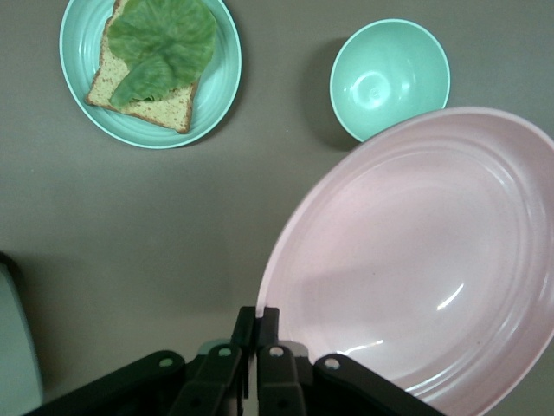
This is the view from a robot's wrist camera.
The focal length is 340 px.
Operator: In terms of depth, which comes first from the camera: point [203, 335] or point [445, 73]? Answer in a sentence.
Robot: Point [445, 73] is closer to the camera.
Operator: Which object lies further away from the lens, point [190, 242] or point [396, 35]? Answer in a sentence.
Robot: It would be point [190, 242].
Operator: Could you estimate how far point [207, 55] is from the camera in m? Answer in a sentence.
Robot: I'd say 0.369 m.
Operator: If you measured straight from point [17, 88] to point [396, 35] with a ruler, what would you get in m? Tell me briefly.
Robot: Approximately 0.443 m.
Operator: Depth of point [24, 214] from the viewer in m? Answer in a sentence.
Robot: Its depth is about 0.424 m.
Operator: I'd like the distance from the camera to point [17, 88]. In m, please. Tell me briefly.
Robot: Around 0.393 m.
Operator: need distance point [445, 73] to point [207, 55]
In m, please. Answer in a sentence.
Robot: My estimate is 0.264 m.
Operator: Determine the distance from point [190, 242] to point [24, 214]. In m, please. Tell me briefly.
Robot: ~0.211 m
